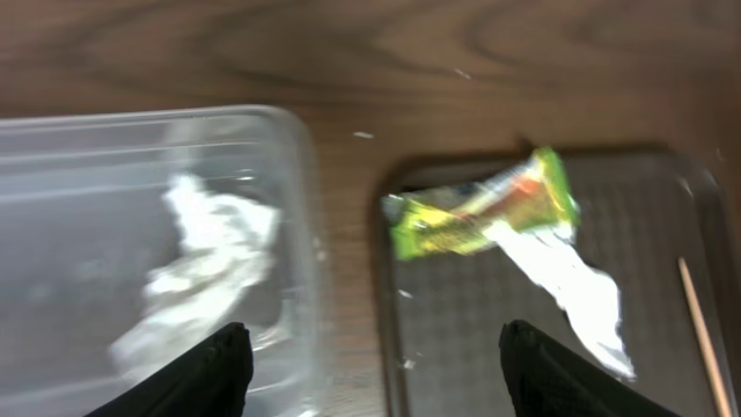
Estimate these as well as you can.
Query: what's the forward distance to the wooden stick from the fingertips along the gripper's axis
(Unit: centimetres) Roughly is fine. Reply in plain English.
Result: 16 cm.
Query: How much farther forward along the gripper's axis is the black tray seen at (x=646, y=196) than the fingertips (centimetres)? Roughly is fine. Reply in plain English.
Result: Roughly 22 cm ahead of the tips.
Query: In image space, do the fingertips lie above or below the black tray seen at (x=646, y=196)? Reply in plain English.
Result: The fingertips appear below the black tray seen at (x=646, y=196) in the 2D image.
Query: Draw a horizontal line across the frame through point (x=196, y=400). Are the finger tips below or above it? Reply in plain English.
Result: The finger tips appear above point (x=196, y=400) in the frame.
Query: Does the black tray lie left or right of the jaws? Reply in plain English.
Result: Right, that's it.
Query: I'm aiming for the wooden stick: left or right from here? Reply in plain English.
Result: My answer: right.
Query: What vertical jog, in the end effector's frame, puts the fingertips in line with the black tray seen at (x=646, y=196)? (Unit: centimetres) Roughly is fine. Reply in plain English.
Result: You'd move 6 cm down.
